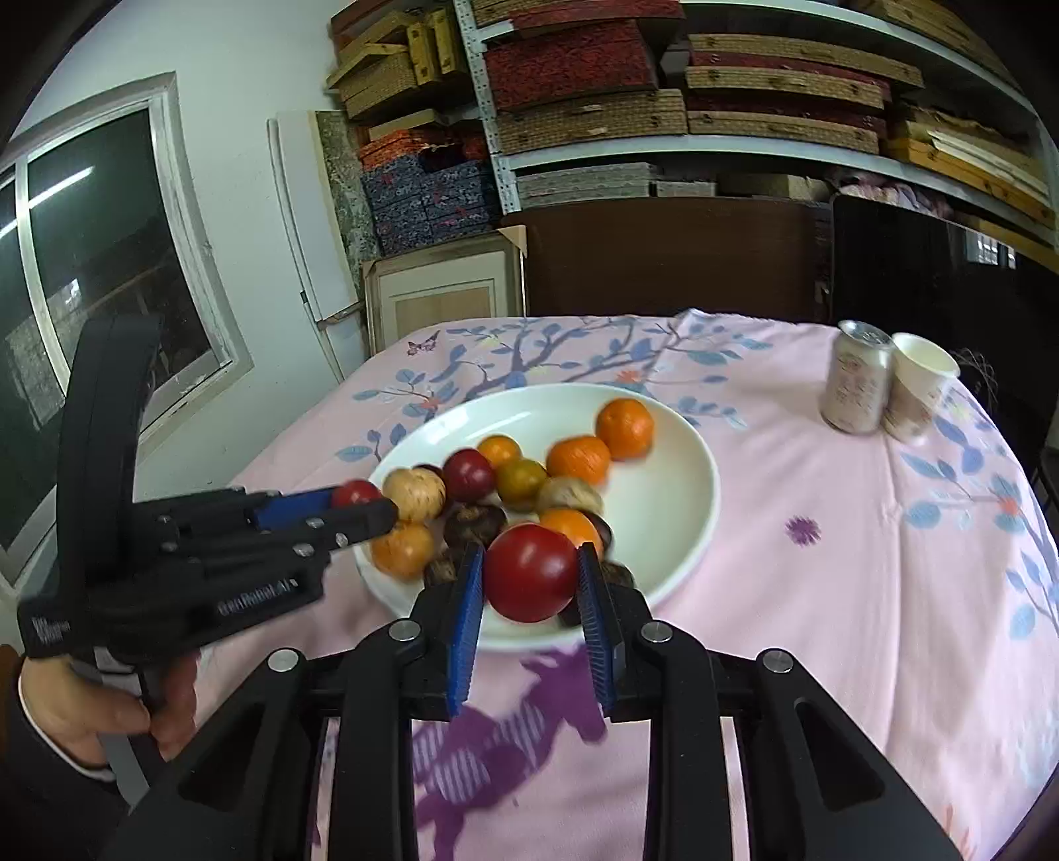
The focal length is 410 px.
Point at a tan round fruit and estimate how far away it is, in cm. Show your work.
Pixel: (417, 491)
Edges: (413, 468), (413, 522)
Span in pixels = 522 - 468 = 54 px
Real span: about 3.5 cm
Distance = focal length * real span / span in pixels = 410 * 3.5 / 54 = 26.6 cm
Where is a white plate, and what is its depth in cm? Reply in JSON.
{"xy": [660, 501], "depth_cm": 27.2}
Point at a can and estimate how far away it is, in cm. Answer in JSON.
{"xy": [862, 351], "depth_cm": 25.0}
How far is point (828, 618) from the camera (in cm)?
17.7
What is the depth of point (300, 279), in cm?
116.1
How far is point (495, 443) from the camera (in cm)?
30.5
